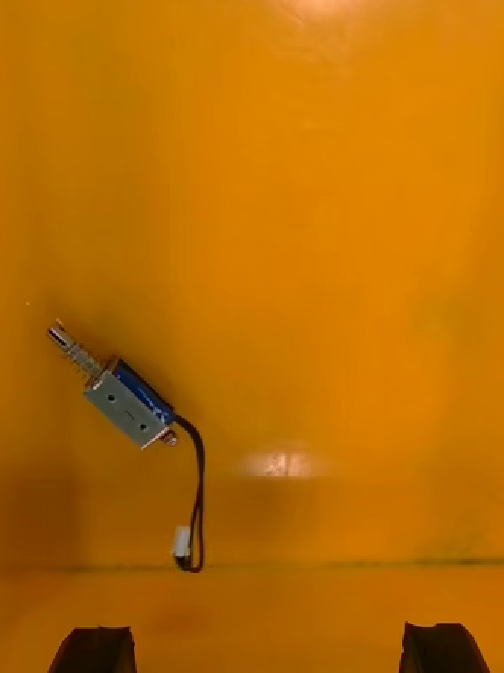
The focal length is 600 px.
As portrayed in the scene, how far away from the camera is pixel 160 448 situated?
227 mm

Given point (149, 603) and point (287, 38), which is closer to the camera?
point (287, 38)

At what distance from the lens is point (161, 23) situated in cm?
16.9

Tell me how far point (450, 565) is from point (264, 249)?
0.171 meters

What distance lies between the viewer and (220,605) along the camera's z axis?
0.240 m

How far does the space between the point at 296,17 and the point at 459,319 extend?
0.368 ft

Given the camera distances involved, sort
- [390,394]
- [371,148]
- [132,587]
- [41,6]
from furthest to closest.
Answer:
[132,587] → [390,394] → [371,148] → [41,6]

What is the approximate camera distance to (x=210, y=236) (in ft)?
0.639

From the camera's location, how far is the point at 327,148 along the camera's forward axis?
0.186 metres

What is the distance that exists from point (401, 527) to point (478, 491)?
0.119 feet

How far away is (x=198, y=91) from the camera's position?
0.177m

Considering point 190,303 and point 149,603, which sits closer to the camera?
point 190,303

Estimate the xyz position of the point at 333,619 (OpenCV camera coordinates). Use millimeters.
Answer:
(33, 116, 238)

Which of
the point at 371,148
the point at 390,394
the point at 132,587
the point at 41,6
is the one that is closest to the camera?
the point at 41,6

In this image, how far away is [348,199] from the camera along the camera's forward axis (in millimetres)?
193

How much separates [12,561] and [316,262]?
175 mm

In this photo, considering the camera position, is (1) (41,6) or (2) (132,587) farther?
(2) (132,587)

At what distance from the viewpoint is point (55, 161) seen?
18.3 cm

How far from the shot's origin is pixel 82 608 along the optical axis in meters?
0.236

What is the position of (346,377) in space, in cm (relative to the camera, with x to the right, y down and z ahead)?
(3.5, 1.5, 22.0)

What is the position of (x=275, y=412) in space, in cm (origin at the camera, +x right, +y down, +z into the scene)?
(0.9, 2.9, 22.4)

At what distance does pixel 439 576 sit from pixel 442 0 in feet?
0.731

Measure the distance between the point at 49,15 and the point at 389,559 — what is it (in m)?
0.238
